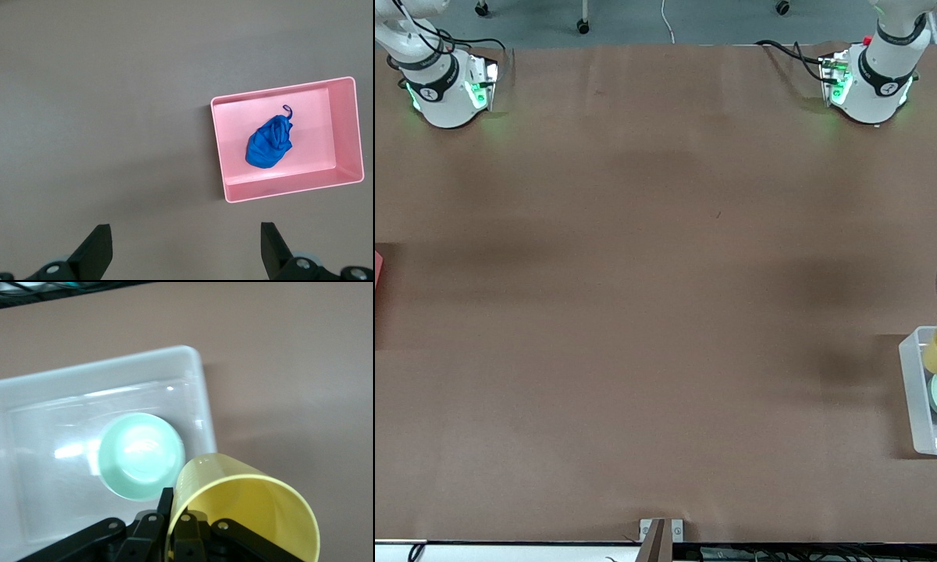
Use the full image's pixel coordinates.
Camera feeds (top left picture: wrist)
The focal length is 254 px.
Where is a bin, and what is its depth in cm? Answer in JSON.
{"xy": [345, 128], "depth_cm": 60.7}
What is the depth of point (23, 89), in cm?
64.1
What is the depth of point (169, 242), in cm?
68.9
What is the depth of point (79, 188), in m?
0.670
